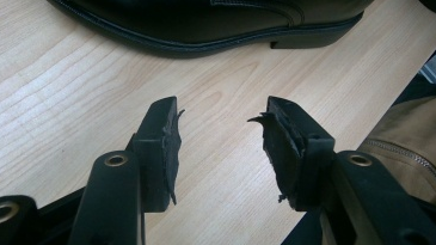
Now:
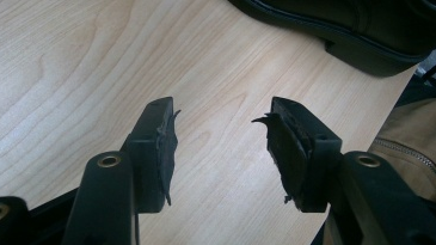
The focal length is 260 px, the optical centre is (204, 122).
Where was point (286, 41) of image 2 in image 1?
hidden
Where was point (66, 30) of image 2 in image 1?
out of view
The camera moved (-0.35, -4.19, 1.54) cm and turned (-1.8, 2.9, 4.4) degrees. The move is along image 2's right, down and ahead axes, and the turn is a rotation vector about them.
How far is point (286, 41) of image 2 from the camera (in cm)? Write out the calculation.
In image 1: hidden, so can't triangulate
Depth by eye: about 25.2 cm
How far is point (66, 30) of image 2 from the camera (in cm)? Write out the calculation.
In image 1: out of view, so can't triangulate
Depth by eye: about 20.2 cm
